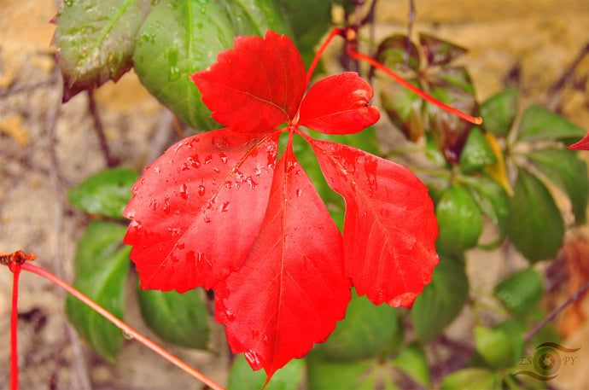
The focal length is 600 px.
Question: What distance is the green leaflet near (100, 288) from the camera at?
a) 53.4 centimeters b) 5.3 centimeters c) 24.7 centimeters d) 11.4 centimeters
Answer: c

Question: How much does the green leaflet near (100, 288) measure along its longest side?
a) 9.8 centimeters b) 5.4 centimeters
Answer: b

